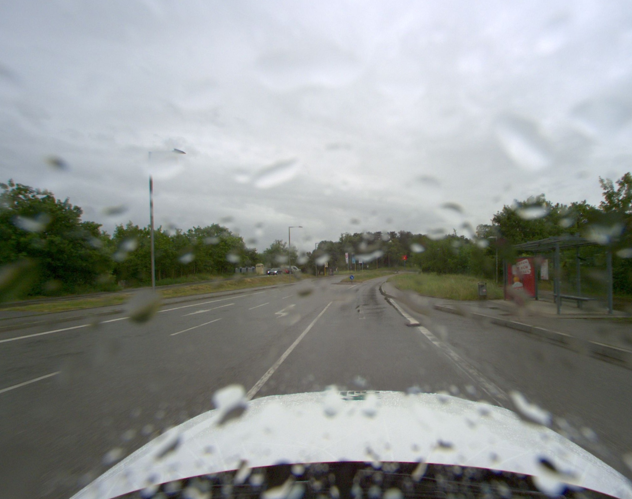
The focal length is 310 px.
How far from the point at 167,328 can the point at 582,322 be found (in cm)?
1130

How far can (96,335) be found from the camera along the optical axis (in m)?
8.45

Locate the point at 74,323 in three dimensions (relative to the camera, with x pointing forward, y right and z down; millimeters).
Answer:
(10523, -7508, 2370)

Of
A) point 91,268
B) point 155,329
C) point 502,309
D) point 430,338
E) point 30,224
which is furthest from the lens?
point 91,268

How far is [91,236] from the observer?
23.7 metres

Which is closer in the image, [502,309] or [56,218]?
[502,309]

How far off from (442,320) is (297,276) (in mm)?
49044

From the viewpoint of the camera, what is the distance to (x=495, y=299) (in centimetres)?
1347

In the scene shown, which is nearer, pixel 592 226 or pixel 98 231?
pixel 592 226

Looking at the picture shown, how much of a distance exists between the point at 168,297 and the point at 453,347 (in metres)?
17.5

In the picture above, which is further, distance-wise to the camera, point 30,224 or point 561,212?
point 561,212

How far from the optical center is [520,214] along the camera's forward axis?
94.7 feet

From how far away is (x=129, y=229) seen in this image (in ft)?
115

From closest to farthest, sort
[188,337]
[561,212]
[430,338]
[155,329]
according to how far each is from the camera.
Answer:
[430,338] → [188,337] → [155,329] → [561,212]

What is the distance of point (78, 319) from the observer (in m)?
11.4

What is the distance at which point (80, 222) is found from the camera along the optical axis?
23.7 metres

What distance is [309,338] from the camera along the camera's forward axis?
7419 mm

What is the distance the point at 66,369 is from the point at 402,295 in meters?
16.4

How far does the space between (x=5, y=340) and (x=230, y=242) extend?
43.4m

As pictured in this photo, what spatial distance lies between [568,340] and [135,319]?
12.7 m

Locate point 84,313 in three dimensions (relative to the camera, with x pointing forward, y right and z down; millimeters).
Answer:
(12245, -8371, 2399)

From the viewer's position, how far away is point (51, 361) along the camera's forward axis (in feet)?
19.4

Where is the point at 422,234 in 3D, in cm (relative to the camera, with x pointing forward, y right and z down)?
(5204, 1872, -259)
